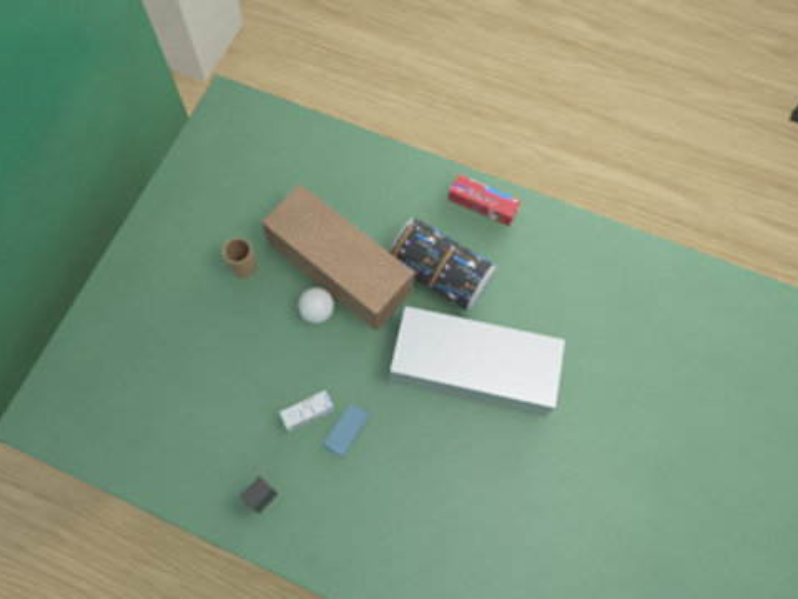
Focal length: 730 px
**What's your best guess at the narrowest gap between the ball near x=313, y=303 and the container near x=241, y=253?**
approximately 3.0in

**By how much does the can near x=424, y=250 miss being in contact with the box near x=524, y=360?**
approximately 0.8in

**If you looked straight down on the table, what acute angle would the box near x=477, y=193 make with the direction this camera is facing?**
approximately 68 degrees

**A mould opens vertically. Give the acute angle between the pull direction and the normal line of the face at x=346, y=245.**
approximately 0 degrees

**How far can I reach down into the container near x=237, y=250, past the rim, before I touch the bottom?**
approximately 1.8in

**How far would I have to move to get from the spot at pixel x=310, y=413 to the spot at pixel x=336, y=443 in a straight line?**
approximately 1.8in

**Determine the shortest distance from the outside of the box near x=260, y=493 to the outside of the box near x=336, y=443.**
approximately 2.9in

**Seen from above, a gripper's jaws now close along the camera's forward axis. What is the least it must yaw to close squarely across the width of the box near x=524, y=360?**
approximately 12 degrees

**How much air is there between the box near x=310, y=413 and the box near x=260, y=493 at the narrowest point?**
approximately 2.4in

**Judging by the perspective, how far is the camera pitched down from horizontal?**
approximately 69 degrees

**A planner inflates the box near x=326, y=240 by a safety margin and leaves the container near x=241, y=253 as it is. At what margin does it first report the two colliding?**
approximately 1.1in

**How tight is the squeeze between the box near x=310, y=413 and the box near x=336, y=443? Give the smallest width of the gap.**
approximately 0.5in

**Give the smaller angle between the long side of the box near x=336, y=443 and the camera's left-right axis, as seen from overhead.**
approximately 58 degrees

